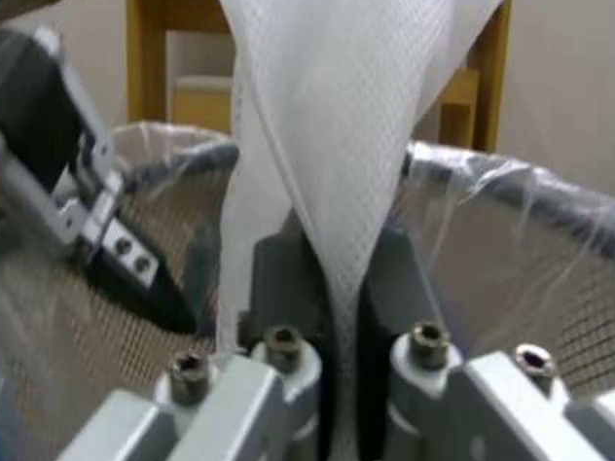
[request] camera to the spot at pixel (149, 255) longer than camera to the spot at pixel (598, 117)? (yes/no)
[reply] no
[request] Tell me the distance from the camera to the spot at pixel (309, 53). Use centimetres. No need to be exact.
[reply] 12 cm
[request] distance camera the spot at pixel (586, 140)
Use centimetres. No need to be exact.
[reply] 221 cm
